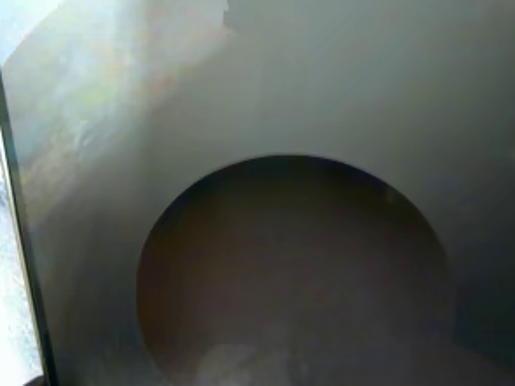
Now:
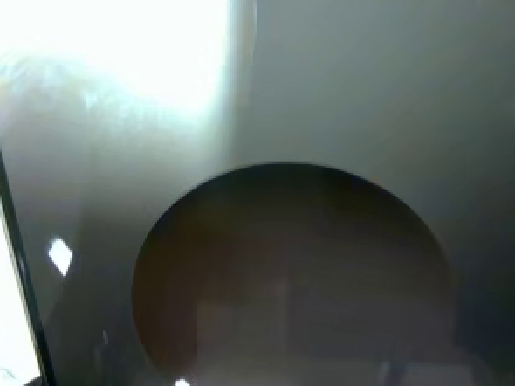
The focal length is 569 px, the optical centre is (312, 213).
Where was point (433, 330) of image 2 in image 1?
moved
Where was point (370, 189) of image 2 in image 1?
moved
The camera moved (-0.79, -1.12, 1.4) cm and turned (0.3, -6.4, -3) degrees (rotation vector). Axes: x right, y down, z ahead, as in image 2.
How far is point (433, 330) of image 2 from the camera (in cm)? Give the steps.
In image 1: it moved, so can't triangulate
Estimated depth ≈ 8.6 cm
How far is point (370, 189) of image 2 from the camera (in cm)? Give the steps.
In image 1: it moved, so can't triangulate
Estimated depth ≈ 7.8 cm
